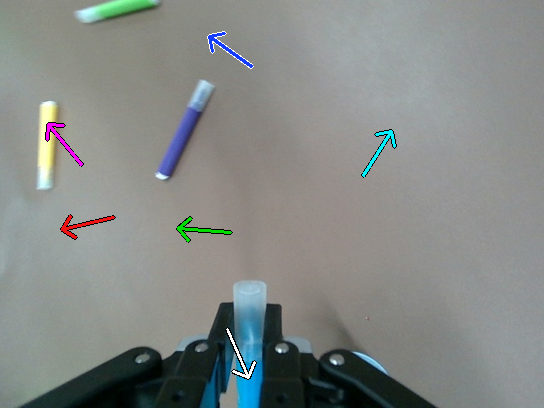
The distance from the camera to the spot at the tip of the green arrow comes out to 419 mm.
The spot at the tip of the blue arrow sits 394 mm from the camera.
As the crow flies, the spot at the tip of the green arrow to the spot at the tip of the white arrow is 293 mm.
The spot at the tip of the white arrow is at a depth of 152 mm.
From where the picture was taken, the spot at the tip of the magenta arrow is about 496 mm away.
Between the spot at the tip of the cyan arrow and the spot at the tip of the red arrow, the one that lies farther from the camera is the spot at the tip of the red arrow.
